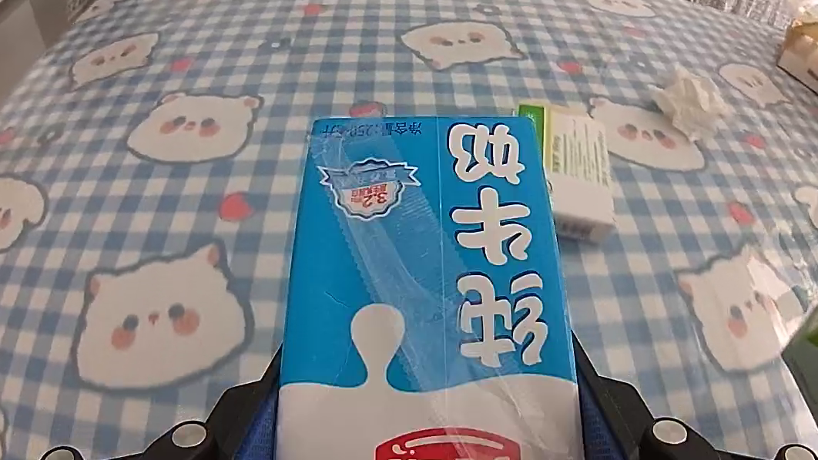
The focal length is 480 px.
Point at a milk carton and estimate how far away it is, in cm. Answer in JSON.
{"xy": [431, 331], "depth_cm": 10.0}
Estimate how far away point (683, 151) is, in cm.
33.4
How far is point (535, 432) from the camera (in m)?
0.088
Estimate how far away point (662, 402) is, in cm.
20.7
